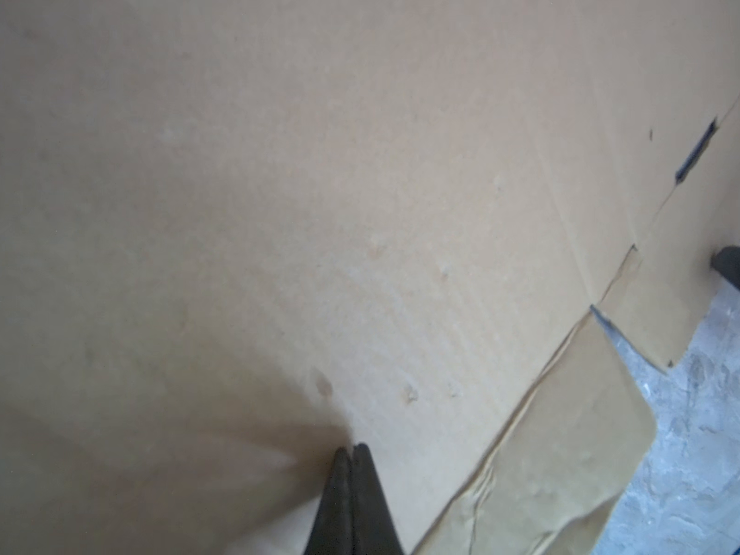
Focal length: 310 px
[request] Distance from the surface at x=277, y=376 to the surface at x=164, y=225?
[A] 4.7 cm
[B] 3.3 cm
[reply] A
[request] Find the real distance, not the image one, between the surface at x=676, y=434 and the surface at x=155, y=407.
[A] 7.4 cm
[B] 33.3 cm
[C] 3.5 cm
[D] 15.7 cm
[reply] B
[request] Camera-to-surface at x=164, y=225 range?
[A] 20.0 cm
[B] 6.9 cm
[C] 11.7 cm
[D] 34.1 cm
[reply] B
